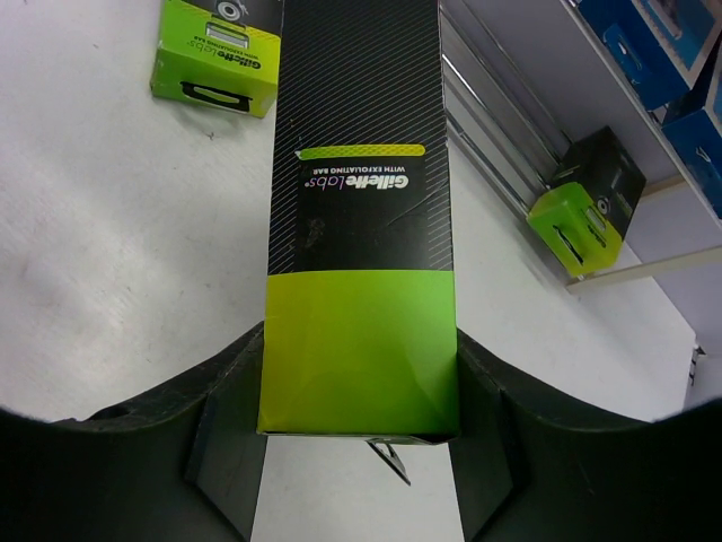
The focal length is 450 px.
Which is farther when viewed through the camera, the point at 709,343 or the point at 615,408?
the point at 709,343

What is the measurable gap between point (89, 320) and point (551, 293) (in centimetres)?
50.3

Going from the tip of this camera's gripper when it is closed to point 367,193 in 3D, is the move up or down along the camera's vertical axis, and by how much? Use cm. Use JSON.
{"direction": "up", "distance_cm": 4.1}

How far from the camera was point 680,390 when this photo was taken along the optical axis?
26.11 inches

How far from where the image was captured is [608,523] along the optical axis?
0.164ft

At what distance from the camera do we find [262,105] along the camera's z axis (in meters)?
0.386

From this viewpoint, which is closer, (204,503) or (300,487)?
(204,503)

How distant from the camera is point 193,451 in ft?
0.248

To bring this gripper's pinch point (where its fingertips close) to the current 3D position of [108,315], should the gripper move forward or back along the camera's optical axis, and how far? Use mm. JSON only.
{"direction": "forward", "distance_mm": 159}

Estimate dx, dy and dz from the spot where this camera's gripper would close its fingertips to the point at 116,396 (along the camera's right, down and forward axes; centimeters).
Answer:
(-16.1, 6.7, 14.9)

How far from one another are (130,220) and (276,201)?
24.8 cm

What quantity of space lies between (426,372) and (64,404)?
273mm

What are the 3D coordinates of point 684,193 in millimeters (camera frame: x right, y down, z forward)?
(439, -102, 592)

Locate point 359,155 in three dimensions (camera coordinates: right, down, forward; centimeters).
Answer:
(0.0, -3.4, 13.4)

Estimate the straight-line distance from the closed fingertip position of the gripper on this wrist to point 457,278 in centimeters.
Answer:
35.5

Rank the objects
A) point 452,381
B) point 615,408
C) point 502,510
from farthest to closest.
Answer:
point 615,408 → point 452,381 → point 502,510

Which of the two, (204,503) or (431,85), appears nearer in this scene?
(204,503)

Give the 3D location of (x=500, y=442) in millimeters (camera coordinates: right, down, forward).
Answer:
(25, 30, 77)

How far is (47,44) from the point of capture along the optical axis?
333 millimetres

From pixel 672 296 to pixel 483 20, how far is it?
0.522m

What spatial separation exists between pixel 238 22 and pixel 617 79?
0.328 meters

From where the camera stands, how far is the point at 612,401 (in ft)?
1.871

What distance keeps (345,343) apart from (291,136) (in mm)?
67

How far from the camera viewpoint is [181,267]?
342 millimetres

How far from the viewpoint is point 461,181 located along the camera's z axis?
0.530m

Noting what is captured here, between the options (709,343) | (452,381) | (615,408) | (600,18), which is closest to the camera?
(452,381)

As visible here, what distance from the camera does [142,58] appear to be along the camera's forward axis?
0.368 m
